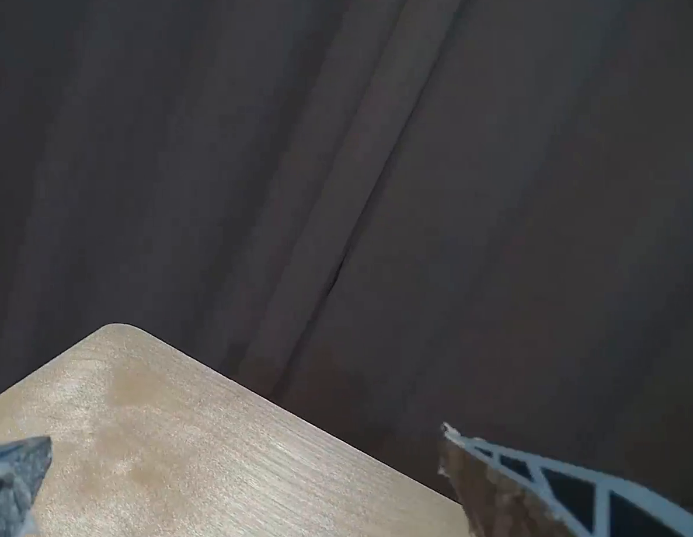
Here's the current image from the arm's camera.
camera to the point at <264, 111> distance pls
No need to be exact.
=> I'd say 84 centimeters.
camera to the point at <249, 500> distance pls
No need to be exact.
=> I'd say 27 centimeters.
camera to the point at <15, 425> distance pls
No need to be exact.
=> I'd say 24 centimeters.
